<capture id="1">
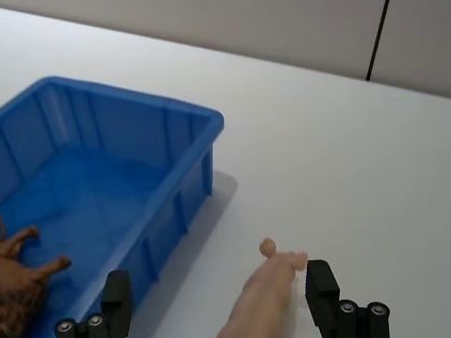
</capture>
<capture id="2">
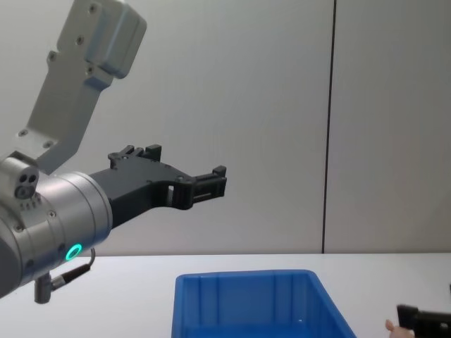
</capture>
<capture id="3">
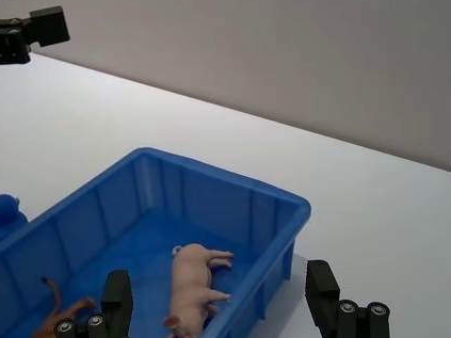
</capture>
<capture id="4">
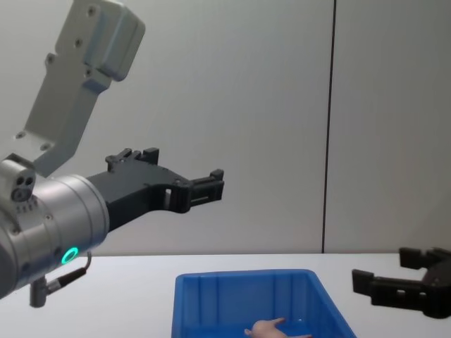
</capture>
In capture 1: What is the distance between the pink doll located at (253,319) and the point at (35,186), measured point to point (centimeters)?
The point at (35,186) lies at a distance from the pink doll located at (253,319) of about 24.0 centimeters.
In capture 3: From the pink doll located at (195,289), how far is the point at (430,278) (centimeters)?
distance from the pink doll located at (195,289) to the point at (430,278) is roughly 20.4 centimeters
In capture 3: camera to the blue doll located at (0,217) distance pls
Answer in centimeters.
The camera is separated from the blue doll located at (0,217) by 38.4 centimeters.
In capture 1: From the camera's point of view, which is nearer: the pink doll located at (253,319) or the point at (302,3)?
Of the pink doll located at (253,319) and the point at (302,3), the one in front from the camera's view is the pink doll located at (253,319).
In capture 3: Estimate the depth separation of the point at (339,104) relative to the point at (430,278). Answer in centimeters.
Relative to the point at (430,278), the point at (339,104) is further back by 17.6 centimeters.
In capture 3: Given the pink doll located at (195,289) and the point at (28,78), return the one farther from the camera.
Ranking the pink doll located at (195,289) and the point at (28,78) by depth, the farther comes out as the point at (28,78).
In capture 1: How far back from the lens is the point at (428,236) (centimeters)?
The camera sees the point at (428,236) at a depth of 33.1 centimeters.
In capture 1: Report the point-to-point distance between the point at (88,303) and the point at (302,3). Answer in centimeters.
The distance separating the point at (88,303) and the point at (302,3) is roughly 41.5 centimeters.
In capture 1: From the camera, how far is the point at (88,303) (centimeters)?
The picture puts the point at (88,303) at a depth of 20.5 centimeters.
